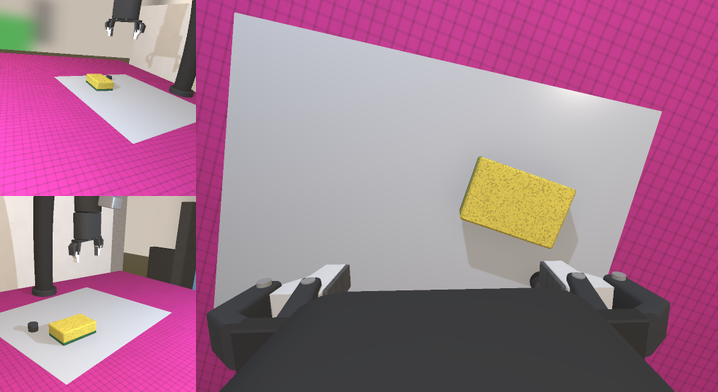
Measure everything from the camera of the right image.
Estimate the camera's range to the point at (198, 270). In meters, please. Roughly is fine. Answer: I'd estimate 0.31 meters.
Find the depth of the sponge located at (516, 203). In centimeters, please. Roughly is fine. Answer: I'd estimate 26 centimeters.
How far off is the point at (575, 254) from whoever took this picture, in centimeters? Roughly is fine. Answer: About 30 centimeters.
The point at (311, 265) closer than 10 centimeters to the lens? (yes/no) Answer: no
